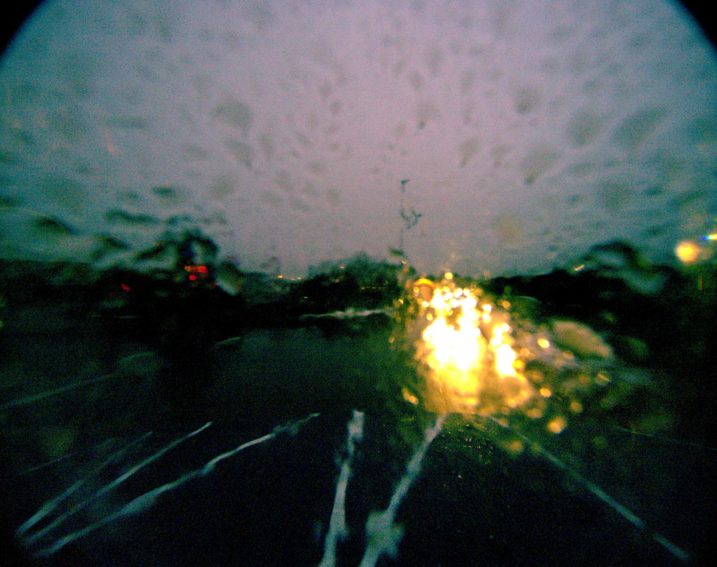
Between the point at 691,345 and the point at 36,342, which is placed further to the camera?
the point at 36,342

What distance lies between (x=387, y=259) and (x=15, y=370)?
43.5m

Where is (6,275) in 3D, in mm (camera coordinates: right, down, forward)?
(-75858, -2330, 54061)

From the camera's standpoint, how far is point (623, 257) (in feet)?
207

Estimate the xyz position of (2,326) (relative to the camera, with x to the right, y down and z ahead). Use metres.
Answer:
(-19.74, 2.21, 13.88)

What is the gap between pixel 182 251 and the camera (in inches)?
543

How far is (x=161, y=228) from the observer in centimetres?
7627

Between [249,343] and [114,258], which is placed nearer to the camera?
[249,343]

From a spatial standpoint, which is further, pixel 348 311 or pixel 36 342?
pixel 348 311

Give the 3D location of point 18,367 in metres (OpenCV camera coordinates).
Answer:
(-7.96, 1.88, 5.87)

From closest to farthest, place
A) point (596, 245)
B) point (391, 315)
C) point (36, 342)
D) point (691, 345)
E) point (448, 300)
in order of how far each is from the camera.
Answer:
point (691, 345), point (36, 342), point (391, 315), point (448, 300), point (596, 245)

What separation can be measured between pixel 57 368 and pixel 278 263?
34.2m

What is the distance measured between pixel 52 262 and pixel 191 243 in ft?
290

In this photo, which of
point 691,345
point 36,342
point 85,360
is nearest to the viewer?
point 691,345

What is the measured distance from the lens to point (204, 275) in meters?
15.4

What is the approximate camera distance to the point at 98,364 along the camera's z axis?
5911 millimetres

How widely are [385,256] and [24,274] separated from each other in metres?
79.9

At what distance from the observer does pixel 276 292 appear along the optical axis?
74663 millimetres

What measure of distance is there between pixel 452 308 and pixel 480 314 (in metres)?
11.0

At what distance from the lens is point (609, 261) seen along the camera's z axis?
6151 centimetres

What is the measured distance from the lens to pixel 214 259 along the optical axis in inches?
619

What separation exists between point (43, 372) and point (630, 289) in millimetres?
14687

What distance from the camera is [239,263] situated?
33.0 m
